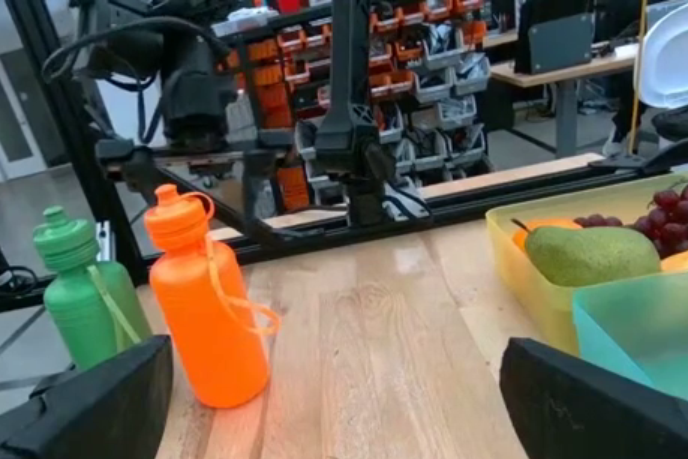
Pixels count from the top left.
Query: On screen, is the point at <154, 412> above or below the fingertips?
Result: below
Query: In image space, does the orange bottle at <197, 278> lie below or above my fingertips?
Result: above
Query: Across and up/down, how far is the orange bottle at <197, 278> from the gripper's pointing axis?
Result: left by 0.078 m / down by 0.076 m
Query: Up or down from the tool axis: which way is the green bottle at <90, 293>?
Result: down
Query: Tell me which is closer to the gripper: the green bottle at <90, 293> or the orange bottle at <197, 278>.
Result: orange bottle
